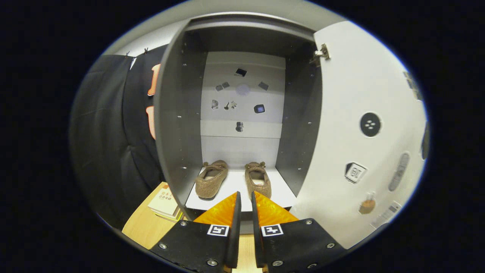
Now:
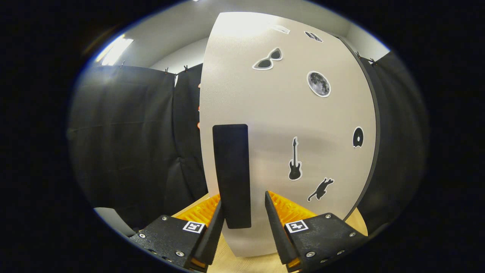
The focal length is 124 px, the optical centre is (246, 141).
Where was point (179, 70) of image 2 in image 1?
[139, 53]
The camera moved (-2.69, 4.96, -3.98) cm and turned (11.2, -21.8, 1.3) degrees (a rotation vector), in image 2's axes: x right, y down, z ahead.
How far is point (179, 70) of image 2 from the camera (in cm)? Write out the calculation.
Match in image 1: (139, 53)
Lens distortion: too large to triangulate
Depth by eye ≈ 98.5 cm
